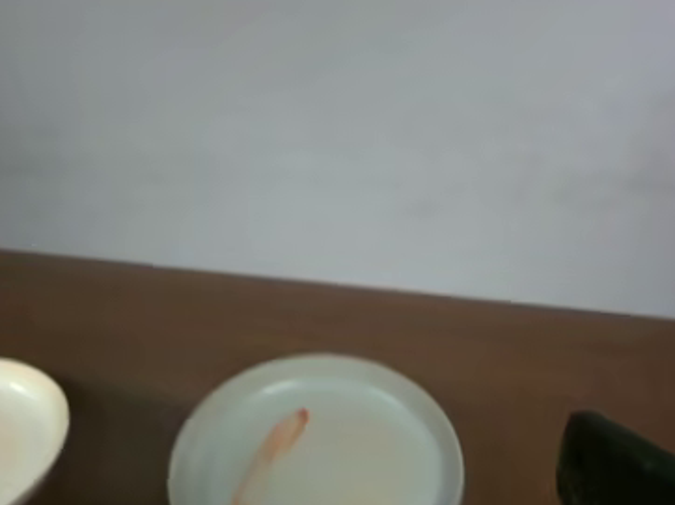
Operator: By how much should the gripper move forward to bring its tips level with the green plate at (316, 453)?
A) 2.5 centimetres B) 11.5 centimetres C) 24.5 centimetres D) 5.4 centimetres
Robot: C
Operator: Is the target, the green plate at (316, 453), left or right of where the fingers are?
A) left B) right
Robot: B
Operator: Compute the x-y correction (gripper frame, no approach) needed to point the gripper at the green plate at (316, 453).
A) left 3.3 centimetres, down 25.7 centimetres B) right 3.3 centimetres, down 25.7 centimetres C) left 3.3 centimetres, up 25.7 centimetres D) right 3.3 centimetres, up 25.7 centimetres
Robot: B
